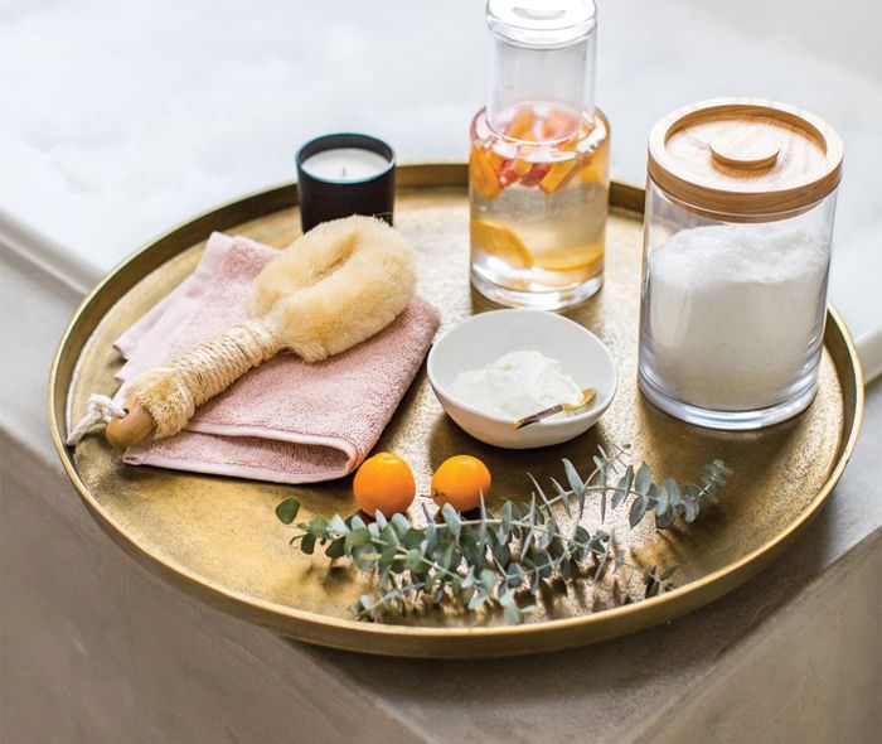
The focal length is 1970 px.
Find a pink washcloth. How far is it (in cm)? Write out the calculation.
Position in the image: (279, 390)
Edge pixels: (115, 344), (395, 407)
Apparent size = sqrt((395 - 115)^2 + (407 - 344)^2) = 287 px
Physical size ≈ 18.2 cm
Depth = focal length * physical size / apparent size = 1970 * 18.2 / 287 = 124.9 cm
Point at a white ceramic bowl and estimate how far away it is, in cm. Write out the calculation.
Position in the image: (513, 338)
Edge pixels: (427, 363), (616, 378)
Apparent size = sqrt((616 - 427)^2 + (378 - 363)^2) = 190 px
Physical size ≈ 12.2 cm
Depth = focal length * physical size / apparent size = 1970 * 12.2 / 190 = 126.5 cm
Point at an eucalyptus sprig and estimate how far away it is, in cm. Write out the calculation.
Position in the image: (507, 539)
Edge pixels: (291, 542), (715, 501)
Apparent size = sqrt((715 - 291)^2 + (542 - 501)^2) = 426 px
Physical size ≈ 24.4 cm
Depth = focal length * physical size / apparent size = 1970 * 24.4 / 426 = 112.8 cm
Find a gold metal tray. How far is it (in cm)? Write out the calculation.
Position in the image: (320, 599)
Edge pixels: (56, 429), (837, 479)
Apparent size = sqrt((837 - 56)^2 + (479 - 429)^2) = 783 px
Physical size ≈ 47.9 cm
Depth = focal length * physical size / apparent size = 1970 * 47.9 / 783 = 120.5 cm
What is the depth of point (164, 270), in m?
1.40
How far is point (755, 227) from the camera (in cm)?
118.2
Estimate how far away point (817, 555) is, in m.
1.19
